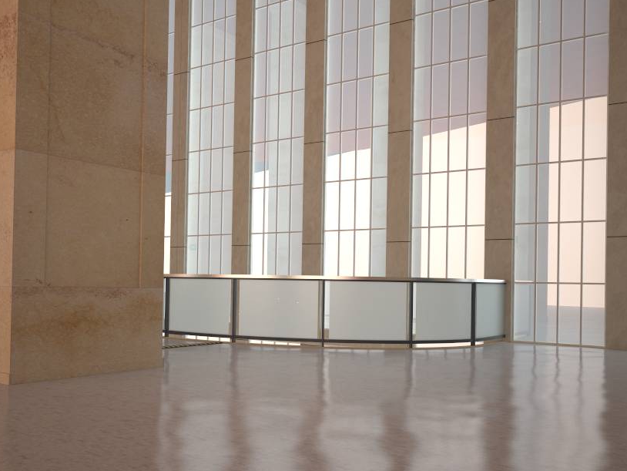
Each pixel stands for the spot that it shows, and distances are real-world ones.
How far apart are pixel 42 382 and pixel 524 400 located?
23.3ft

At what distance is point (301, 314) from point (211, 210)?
10.8m

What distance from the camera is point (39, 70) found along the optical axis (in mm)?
10567

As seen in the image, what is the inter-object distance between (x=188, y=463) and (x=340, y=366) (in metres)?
7.34

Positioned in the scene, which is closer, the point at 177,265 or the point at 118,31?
the point at 118,31

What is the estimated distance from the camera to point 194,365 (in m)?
12.6

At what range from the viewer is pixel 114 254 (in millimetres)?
11636

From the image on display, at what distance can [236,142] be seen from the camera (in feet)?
84.8

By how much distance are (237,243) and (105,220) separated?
14.0 m

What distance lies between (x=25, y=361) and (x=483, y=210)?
46.2 ft

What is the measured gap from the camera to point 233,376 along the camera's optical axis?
37.0ft

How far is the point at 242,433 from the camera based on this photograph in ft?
23.0

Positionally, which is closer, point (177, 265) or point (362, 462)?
point (362, 462)

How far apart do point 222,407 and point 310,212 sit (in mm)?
15539

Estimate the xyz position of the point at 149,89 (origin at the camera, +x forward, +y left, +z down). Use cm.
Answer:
(1238, 296, -262)

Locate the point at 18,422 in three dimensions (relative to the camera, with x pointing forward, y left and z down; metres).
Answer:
(7.30, 3.24, 2.05)

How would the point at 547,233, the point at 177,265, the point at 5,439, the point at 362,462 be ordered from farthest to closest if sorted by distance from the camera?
the point at 177,265
the point at 547,233
the point at 5,439
the point at 362,462

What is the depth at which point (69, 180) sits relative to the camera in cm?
1096

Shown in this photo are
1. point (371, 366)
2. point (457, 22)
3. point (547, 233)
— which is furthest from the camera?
point (457, 22)

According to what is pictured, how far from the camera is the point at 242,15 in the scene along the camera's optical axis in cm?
2608

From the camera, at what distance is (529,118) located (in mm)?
19756

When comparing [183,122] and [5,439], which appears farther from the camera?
[183,122]

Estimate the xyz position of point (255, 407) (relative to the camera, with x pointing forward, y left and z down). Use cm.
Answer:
(852, 74, 218)
